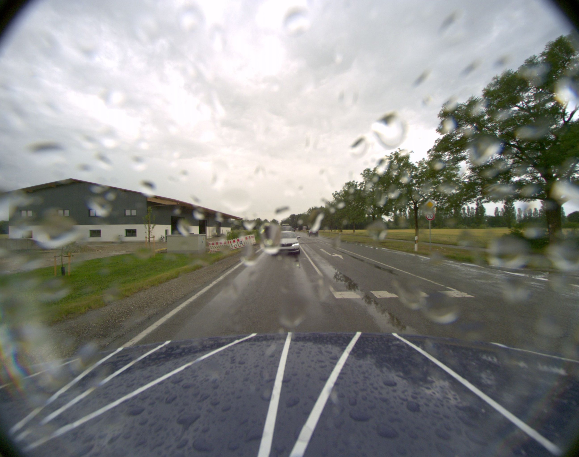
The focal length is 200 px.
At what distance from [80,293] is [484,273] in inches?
589

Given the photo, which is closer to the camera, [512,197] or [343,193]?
[512,197]

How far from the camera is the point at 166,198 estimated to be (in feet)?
110

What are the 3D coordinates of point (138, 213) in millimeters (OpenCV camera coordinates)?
(-25654, -2873, 34323)

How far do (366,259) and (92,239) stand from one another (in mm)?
44160

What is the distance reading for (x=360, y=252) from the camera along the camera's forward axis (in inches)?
534

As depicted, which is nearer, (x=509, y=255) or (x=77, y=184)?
(x=509, y=255)

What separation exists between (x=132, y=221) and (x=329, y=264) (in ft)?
125

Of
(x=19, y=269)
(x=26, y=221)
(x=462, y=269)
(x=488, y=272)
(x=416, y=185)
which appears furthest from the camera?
(x=26, y=221)

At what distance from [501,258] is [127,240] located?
149ft

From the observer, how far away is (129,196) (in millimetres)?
34272

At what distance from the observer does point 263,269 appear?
337 inches

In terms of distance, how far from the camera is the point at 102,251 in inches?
862

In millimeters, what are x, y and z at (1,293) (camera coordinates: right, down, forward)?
(-10465, 2278, 7346)

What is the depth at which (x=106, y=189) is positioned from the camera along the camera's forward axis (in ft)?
112

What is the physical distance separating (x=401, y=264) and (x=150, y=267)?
13947 mm

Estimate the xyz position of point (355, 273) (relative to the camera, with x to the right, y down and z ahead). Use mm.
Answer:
(2375, 1544, 7387)

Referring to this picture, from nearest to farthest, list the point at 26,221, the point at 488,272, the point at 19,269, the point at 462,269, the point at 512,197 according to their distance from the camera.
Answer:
1. the point at 488,272
2. the point at 462,269
3. the point at 19,269
4. the point at 512,197
5. the point at 26,221

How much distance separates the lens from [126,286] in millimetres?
7914

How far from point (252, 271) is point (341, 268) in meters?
3.66

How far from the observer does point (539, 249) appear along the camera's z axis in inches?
522

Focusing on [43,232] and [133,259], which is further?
[43,232]

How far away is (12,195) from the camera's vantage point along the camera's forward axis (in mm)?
33623
